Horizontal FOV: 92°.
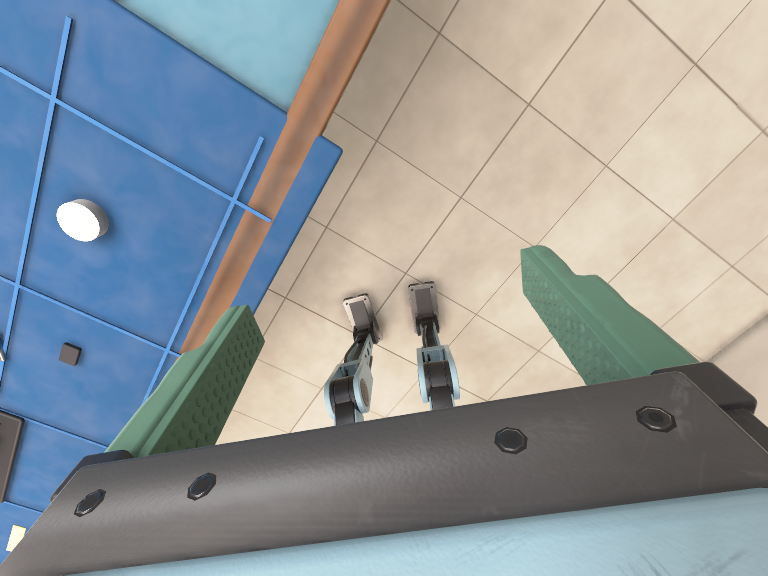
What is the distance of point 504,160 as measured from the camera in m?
1.070

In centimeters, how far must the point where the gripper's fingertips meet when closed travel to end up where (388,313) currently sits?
116.0

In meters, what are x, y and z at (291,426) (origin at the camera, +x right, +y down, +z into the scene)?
(-0.393, 0.588, 1.570)

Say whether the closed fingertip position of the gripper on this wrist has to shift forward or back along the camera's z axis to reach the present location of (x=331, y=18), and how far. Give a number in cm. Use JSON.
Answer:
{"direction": "forward", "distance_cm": 15.2}

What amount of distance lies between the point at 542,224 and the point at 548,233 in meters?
0.039

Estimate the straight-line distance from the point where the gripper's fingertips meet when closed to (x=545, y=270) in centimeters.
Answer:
6.2

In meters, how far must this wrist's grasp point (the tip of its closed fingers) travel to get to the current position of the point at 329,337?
1.235

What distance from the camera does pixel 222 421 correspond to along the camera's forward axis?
0.396ft

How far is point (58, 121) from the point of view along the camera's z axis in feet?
1.115

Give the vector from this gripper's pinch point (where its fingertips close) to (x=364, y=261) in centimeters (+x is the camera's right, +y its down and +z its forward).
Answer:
(-6.4, -9.1, 106.5)

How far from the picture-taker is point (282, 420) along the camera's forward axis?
1554mm

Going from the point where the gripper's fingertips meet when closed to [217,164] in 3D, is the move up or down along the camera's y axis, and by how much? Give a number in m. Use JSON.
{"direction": "up", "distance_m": 0.123}

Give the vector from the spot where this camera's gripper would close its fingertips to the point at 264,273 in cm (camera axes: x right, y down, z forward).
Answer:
(-13.3, -2.0, 25.8)

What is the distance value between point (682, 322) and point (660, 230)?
396 millimetres

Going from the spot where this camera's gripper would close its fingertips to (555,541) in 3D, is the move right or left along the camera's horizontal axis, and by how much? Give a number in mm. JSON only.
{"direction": "right", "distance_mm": 20}

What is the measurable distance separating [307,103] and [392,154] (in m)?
0.767

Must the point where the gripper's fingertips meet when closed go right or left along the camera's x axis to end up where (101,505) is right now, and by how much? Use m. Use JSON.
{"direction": "left", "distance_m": 0.048}

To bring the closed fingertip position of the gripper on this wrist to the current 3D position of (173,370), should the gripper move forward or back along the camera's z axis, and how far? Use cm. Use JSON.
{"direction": "back", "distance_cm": 3.3}

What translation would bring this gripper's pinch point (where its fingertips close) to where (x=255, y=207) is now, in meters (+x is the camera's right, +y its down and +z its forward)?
(-0.131, -0.086, 0.224)

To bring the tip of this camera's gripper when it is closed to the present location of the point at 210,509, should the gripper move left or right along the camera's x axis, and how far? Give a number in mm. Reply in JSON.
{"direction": "left", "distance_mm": 27}
